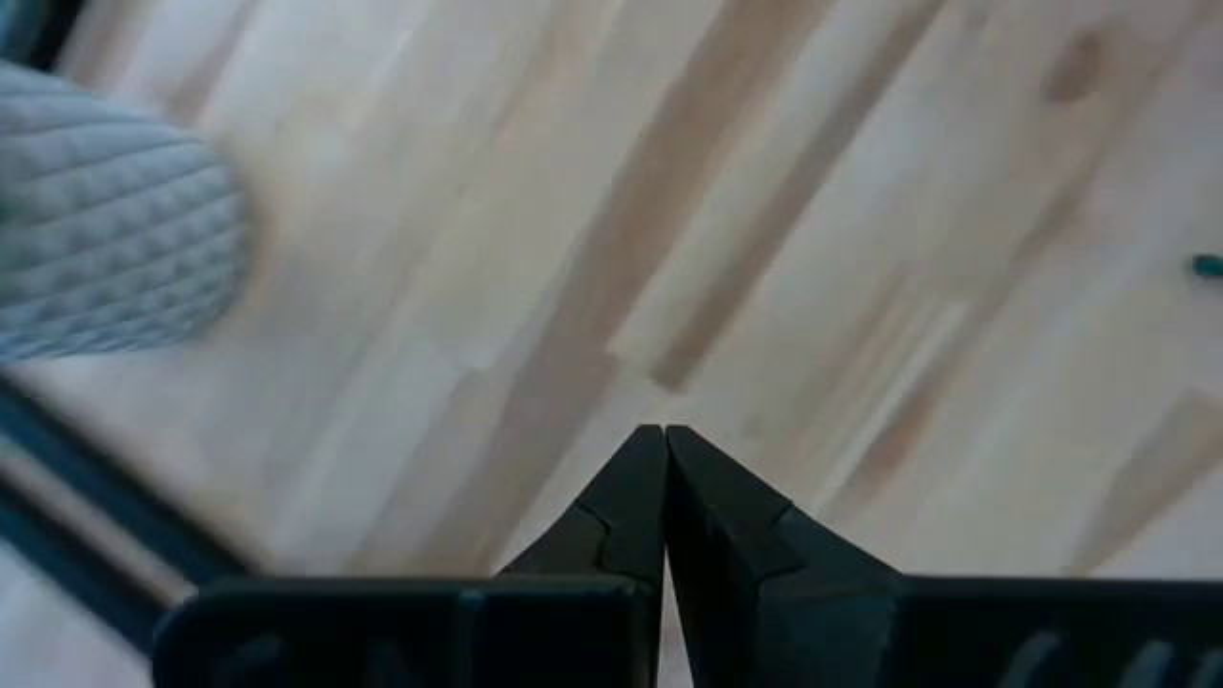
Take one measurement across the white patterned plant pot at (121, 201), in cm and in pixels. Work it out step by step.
Actual span ≈ 11.5 cm
Edge pixels: (124, 109), (124, 348)
Span in pixels = 348 - 109 = 239 px
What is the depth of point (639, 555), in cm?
6.5
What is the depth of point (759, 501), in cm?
7.6
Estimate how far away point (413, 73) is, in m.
0.328
